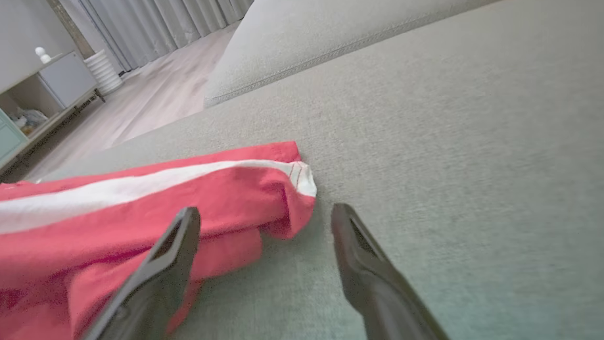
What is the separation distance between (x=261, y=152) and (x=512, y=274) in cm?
15.0

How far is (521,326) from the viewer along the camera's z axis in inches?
4.96

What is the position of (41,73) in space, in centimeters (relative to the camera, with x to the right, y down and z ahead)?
(-194.8, -73.6, 223.2)

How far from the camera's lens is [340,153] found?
0.23 meters

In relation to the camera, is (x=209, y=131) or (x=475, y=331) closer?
(x=475, y=331)

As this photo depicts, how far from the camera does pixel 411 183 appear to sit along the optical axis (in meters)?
0.19

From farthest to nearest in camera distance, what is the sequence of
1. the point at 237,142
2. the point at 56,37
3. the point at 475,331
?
the point at 56,37, the point at 237,142, the point at 475,331

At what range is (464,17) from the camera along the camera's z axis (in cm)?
35.9

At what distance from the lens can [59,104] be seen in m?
2.35

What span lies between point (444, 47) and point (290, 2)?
0.70m

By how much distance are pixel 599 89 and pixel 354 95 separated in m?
0.15

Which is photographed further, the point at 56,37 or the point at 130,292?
the point at 56,37

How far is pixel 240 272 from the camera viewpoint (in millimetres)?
180

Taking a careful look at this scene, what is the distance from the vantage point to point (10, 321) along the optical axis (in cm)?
15.0

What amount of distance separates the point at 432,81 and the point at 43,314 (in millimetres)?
299

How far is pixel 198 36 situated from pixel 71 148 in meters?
2.10

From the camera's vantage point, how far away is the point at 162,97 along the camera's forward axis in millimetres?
2181

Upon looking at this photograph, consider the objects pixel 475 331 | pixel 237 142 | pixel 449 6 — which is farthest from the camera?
pixel 449 6

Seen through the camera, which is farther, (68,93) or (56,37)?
(56,37)

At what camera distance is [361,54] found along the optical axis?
0.37 meters

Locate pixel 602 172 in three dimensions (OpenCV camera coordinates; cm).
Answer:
(13.7, 0.1, 16.1)

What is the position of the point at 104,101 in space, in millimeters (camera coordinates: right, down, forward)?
(-1826, -642, 2845)

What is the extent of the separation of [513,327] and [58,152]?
268.0cm
